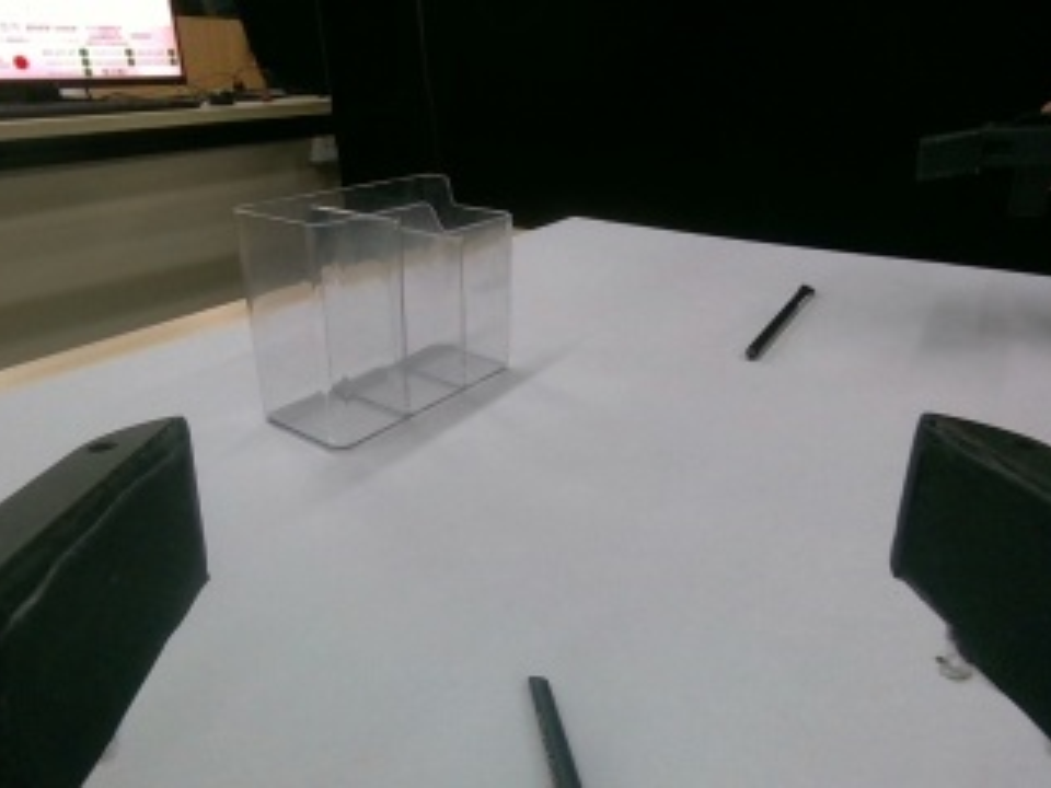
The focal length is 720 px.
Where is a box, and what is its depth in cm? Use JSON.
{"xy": [376, 303], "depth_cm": 30.5}
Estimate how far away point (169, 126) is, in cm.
112.8
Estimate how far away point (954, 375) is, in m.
0.39
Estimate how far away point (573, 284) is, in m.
0.55
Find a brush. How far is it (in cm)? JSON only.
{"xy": [553, 733], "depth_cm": 17.7}
